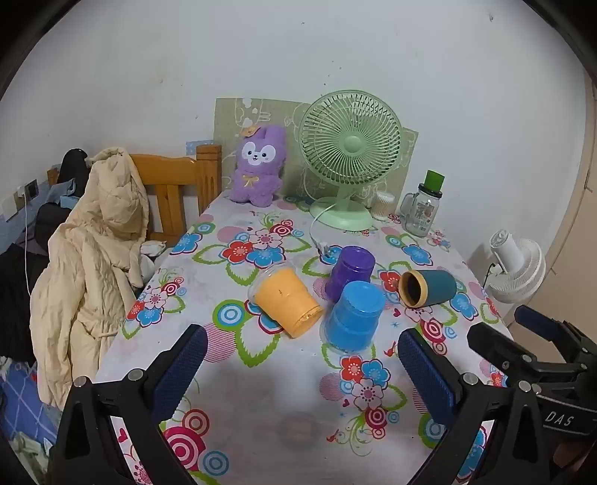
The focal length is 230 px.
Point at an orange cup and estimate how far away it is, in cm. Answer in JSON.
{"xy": [286, 300], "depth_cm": 27.2}
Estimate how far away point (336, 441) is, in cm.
18.4
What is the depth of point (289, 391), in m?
0.23
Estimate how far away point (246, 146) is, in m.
0.54
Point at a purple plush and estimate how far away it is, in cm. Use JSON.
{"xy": [258, 168], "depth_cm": 54.4}
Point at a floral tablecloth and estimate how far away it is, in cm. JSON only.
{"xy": [261, 373], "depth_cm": 24.4}
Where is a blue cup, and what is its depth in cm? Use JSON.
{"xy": [355, 317], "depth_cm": 24.6}
